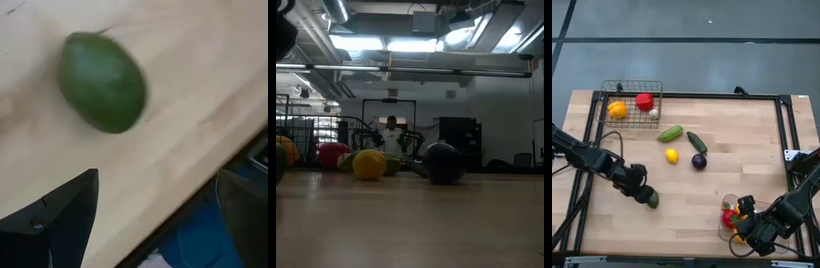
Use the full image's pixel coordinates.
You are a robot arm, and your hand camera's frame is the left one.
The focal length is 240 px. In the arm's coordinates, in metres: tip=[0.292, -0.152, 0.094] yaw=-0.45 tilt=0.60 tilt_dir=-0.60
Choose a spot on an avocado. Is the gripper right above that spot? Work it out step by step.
Avocado: at (101, 82)
Where the gripper would land: (66, 114)
Gap right in the image ≈ 0.006 m
Gap up in the image ≈ 0.033 m
Image right, in the arm's axes = (cos(yaw), sin(yaw)) = (cos(-0.45), sin(-0.45)) = (0.900, -0.435)
Image up, in the arm's axes = (-sin(yaw), cos(yaw)) = (0.435, 0.900)
Move = gap right × image right + gap up × image up = 0.006 × (0.900, -0.435) + 0.033 × (0.435, 0.900) = (0.020, 0.027) m
Goal = tip + move = (0.292, -0.152) + (0.020, 0.027) = (0.312, -0.125) m
Distance to move = √(0.020² + 0.027²) = 0.034 m
Lined up (within 0.02 m)? 0.034 ≥ 0.02, so no
